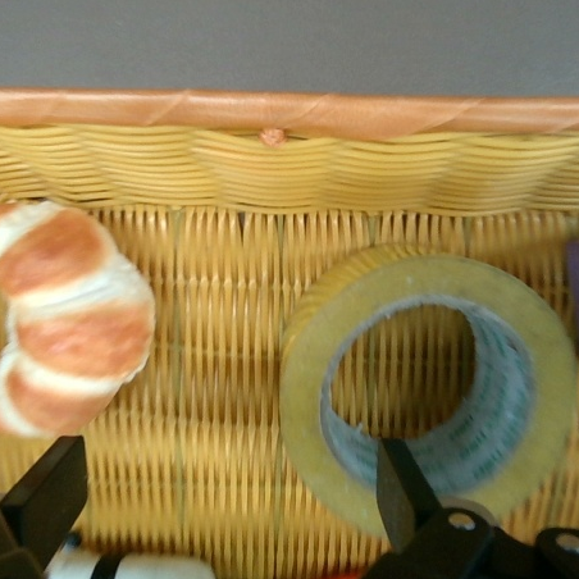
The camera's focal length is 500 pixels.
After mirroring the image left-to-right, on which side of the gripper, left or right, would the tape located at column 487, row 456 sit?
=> left
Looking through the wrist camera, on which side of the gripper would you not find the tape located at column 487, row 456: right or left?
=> left
